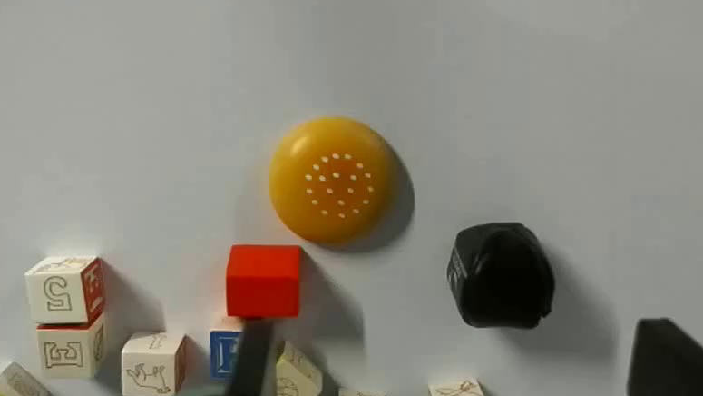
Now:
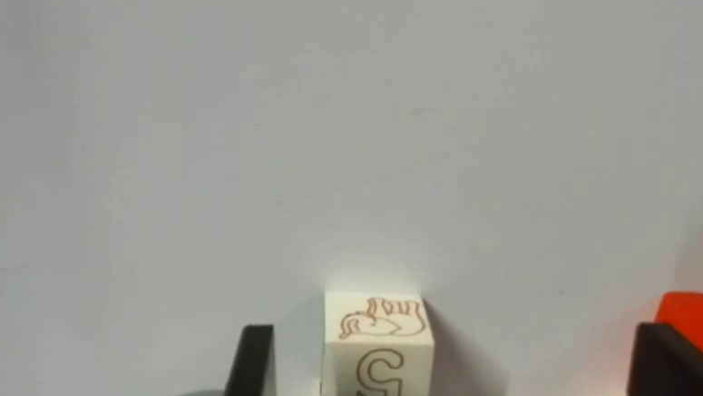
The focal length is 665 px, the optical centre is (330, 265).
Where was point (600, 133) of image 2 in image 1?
[167, 161]
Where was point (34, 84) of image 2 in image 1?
out of view
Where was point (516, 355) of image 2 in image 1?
[161, 288]
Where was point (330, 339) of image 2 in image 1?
[28, 274]
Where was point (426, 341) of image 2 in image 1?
[76, 271]
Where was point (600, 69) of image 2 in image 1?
[156, 129]
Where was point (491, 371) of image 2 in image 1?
[149, 298]
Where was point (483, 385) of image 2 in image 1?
[148, 308]
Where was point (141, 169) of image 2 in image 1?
out of view
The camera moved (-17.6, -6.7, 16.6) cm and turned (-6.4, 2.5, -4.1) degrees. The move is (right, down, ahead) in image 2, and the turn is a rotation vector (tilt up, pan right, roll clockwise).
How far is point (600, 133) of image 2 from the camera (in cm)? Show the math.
Same point in image 1: (167, 161)
Lens distortion: small
Without the rotation = (167, 161) rotated by (6.4, -2.5, 4.1) degrees = (142, 69)
Shift in x = 142 - 600 = -458 px
Pixels from centre = 142 - 330 = -188 px
Depth = (focal length * move right - pixels from centre * move ahead) / shift = (665 * (-17.6) - (-188) * 16.6) / (-458) = (-11704 - (-3120.8)) / (-458) = -8583.2 / (-458) = 18.7 cm
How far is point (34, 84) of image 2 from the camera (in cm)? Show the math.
Same point in image 1: out of view, so can't triangulate
Estimated depth: about 17.9 cm
